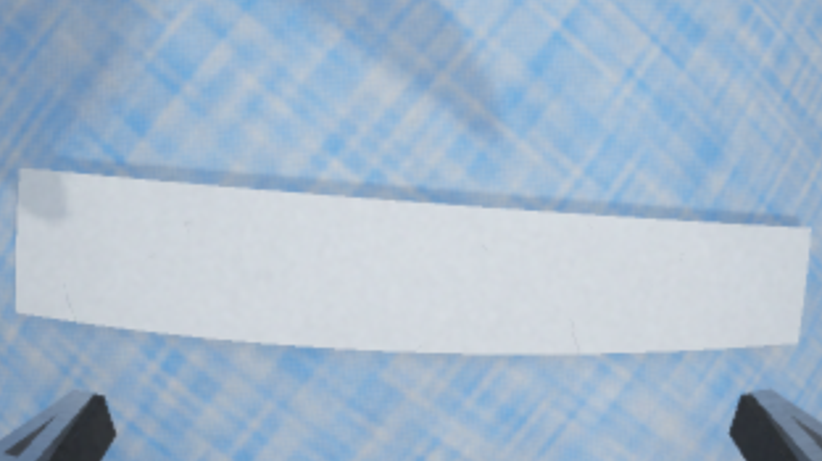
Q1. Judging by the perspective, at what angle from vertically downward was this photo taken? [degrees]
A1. 9

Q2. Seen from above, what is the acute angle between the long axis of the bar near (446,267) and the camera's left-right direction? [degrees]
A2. 5

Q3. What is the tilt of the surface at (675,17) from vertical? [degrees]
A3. 90

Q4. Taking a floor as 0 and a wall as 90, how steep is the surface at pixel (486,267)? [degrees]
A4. 0

